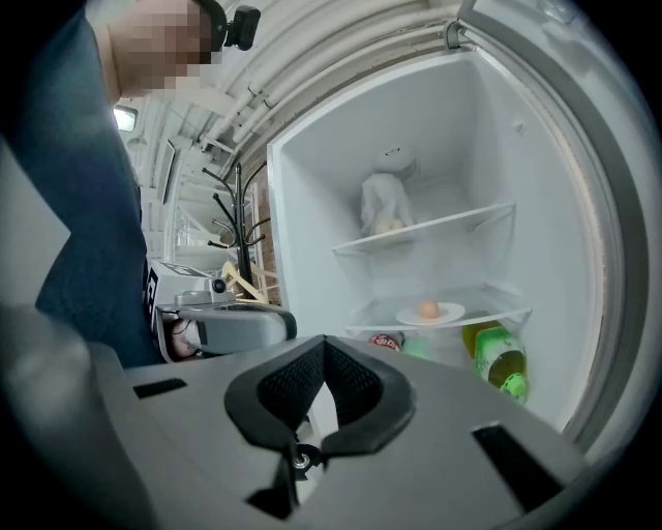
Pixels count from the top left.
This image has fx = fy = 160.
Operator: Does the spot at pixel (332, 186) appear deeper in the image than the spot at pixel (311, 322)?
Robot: Yes
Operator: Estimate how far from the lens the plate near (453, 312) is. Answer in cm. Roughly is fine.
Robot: That's 27 centimeters.
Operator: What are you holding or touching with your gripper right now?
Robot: My gripper isn't holding or touching anything.
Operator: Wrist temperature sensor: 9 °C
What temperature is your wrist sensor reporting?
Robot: My wrist temperature sensor reads 9 °C.
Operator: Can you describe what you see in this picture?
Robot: I see an open white fridge with a few items on its shelves, including an egg on a white plate and a bottle with a green cap, while a person stands to the left near a coat rack.
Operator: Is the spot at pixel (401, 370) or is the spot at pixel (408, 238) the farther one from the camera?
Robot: I think the spot at pixel (408, 238).
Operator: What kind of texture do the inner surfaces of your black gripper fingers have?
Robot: A fine, dotted mesh-like texture
